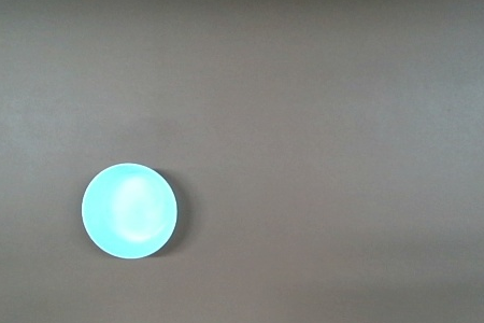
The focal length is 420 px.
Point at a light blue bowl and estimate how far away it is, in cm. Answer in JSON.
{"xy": [129, 202], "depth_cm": 55.1}
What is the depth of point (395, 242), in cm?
55.5
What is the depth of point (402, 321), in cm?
56.4
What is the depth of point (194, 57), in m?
0.543
